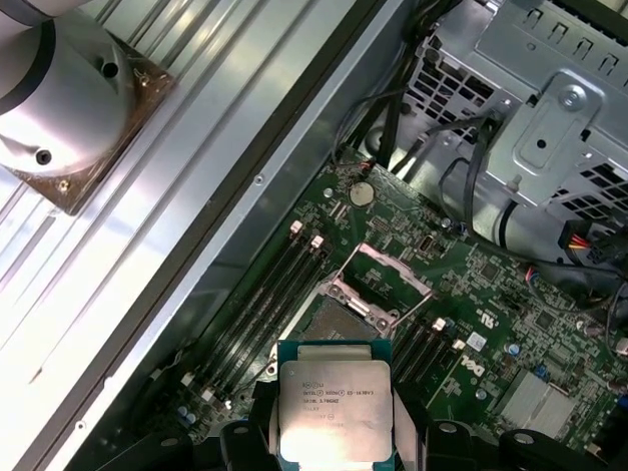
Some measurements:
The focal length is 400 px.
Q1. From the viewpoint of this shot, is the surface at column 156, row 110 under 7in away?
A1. No

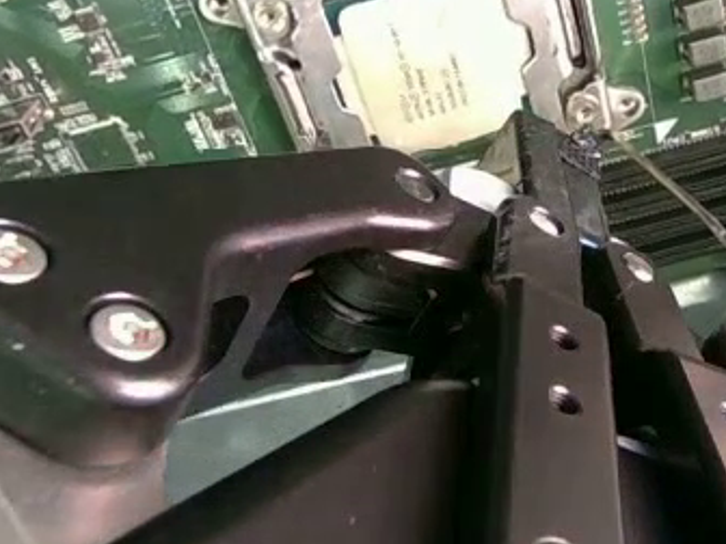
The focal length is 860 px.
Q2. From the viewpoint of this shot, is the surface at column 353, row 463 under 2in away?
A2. No

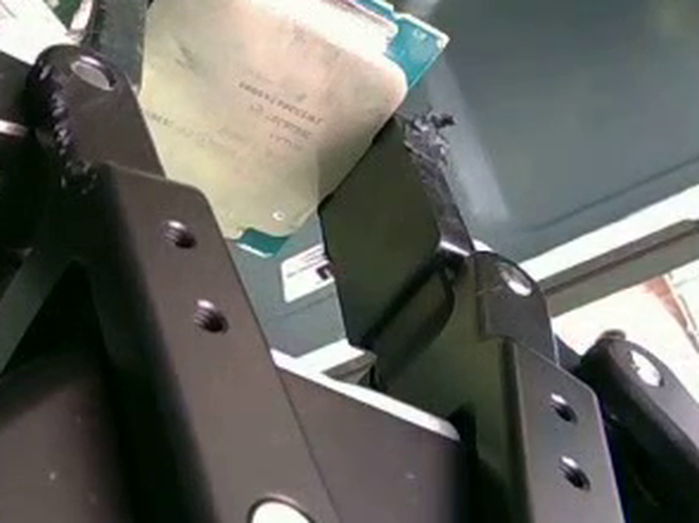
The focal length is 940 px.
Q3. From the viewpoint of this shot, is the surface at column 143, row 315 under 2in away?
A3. No

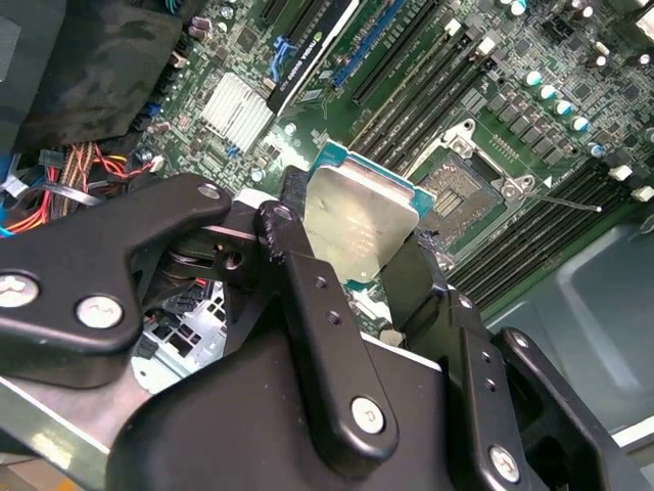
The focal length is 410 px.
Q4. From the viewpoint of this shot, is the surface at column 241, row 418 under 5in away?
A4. Yes

